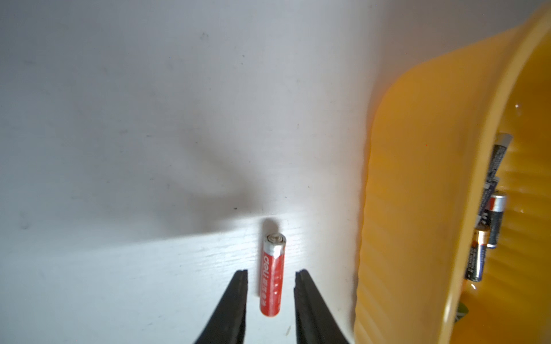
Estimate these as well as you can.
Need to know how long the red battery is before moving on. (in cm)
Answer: around 4.9 cm
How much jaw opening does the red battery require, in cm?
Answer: around 1.3 cm
